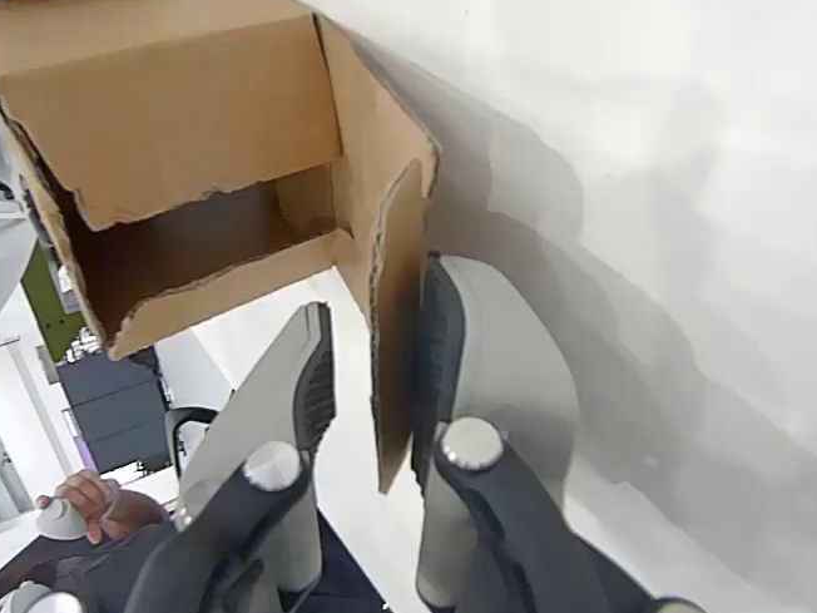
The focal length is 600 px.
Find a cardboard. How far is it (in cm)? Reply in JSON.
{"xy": [212, 149], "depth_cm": 14.5}
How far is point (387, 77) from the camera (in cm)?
13.9
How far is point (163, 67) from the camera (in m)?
0.132
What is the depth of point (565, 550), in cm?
7.1
